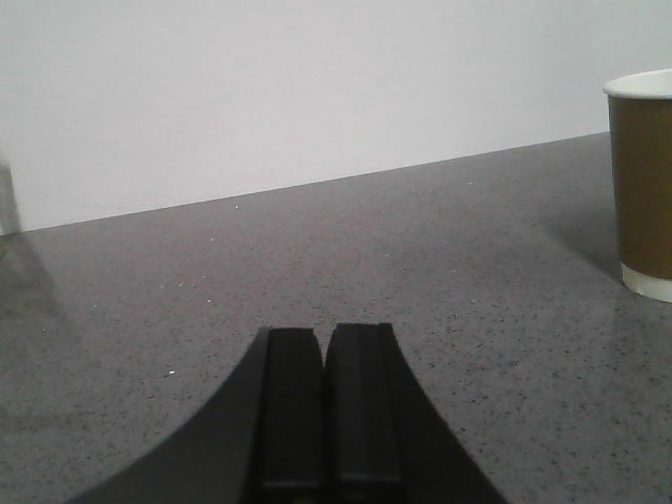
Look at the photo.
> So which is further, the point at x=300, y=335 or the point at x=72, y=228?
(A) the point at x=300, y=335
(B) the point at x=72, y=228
(B)
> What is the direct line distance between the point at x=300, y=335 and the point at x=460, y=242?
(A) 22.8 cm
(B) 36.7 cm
(B)
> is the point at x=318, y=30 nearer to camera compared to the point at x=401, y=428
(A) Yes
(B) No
(B)
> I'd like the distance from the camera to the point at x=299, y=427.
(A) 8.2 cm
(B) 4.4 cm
(A)
